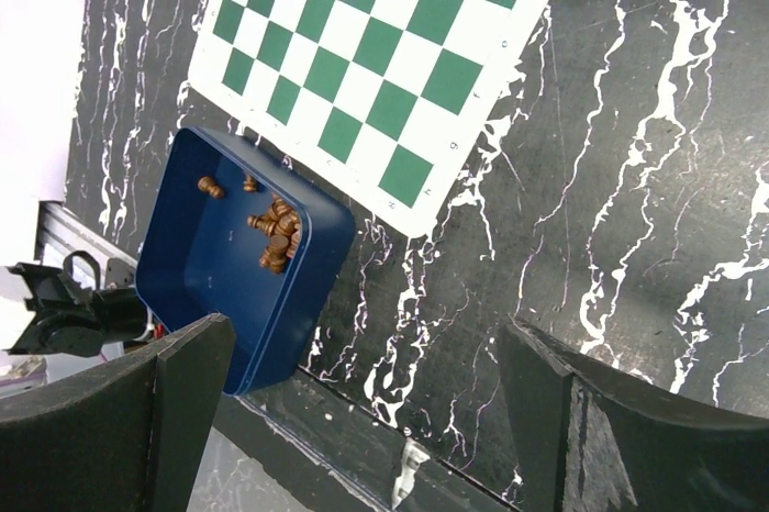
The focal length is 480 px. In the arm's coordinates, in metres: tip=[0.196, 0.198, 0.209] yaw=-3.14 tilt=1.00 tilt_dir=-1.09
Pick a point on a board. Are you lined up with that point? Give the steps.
Board: pixel (363, 81)
Going straight down, the gripper lands at: (546, 288)
Error right in the image ≈ -0.142 m
Error up in the image ≈ 0.160 m
Image right, in the arm's axes = (cos(yaw), sin(yaw)) = (cos(-3.14), sin(-3.14)) = (-1.000, -0.002)
Image up, in the arm's axes = (-sin(yaw), cos(yaw)) = (0.002, -1.000)
Move = error right × image right + error up × image up = -0.142 × (-1.000, -0.002) + 0.160 × (0.002, -1.000) = (0.142, -0.160) m
New position = tip + move = (0.196, 0.198) + (0.142, -0.160) = (0.338, 0.038) m
Length of the move = √(0.142² + (-0.160)²) = 0.214 m
Lined up (within 0.02 m)? 0.214 ≥ 0.02, so no
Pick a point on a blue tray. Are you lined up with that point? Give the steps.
Blue tray: pixel (201, 277)
Going straight down, the gripper lands at: (546, 288)
Error right in the image ≈ -0.360 m
Error up in the image ≈ 0.000 m
Image right, in the arm's axes = (cos(yaw), sin(yaw)) = (cos(-3.14), sin(-3.14)) = (-1.000, -0.002)
Image up, in the arm's axes = (-sin(yaw), cos(yaw)) = (0.002, -1.000)
Move = error right × image right + error up × image up = -0.360 × (-1.000, -0.002) + 0.000 × (0.002, -1.000) = (0.360, 0.001) m
New position = tip + move = (0.196, 0.198) + (0.360, 0.001) = (0.556, 0.199) m
Length of the move = √(0.360² + 0.001²) = 0.360 m
Lined up (within 0.02 m)? 0.360 ≥ 0.02, so no
